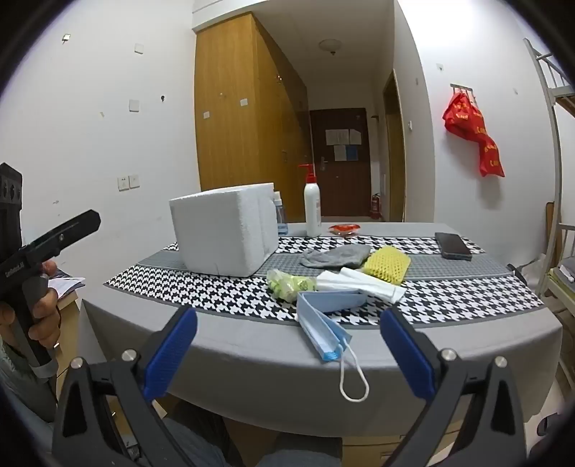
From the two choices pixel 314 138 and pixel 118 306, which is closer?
pixel 118 306

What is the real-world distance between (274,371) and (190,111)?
2.00m

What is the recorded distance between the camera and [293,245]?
564 mm

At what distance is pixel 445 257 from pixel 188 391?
0.56 m

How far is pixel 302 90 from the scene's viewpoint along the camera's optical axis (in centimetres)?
302.8

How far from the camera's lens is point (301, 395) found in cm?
21.3

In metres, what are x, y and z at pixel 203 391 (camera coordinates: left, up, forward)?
(0.127, -0.222, 0.262)

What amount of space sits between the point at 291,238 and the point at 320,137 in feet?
12.12

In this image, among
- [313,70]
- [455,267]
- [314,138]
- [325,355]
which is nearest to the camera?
[325,355]

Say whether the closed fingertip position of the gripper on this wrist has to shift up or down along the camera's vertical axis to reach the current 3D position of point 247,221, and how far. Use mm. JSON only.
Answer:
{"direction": "up", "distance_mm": 76}

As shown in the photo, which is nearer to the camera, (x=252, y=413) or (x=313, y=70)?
(x=252, y=413)

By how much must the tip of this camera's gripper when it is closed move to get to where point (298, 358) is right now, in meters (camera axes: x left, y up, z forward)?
(-0.010, -0.086, 0.086)

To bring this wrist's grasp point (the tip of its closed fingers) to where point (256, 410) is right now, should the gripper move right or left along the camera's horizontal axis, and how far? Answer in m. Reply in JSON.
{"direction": "left", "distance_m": 0.045}

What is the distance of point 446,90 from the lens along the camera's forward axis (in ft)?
3.05

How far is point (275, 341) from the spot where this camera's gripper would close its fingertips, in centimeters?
13.9

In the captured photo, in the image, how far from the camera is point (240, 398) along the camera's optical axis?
244 millimetres

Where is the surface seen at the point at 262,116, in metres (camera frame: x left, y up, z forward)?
(0.211, 1.042, 1.576)

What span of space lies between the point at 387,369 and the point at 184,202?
0.42 meters

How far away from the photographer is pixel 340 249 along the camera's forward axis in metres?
0.45

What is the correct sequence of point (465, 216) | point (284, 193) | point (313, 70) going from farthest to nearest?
point (313, 70) → point (284, 193) → point (465, 216)

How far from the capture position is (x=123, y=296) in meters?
0.35

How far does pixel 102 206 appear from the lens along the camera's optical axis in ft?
2.95

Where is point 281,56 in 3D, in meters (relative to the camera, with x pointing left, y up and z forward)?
(0.075, 2.291, 1.948)

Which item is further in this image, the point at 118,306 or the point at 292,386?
the point at 118,306

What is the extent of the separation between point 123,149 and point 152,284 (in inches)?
45.07

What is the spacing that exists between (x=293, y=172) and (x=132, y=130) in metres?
1.91

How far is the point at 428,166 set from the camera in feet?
4.24
